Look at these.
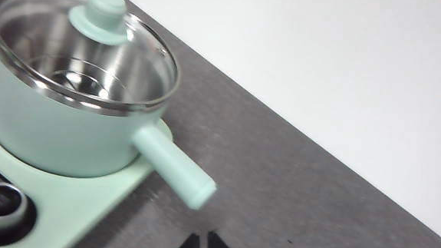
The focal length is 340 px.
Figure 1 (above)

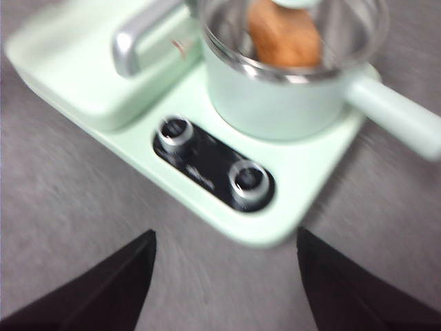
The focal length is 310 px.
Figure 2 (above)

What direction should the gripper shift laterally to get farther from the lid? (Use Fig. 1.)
Right.
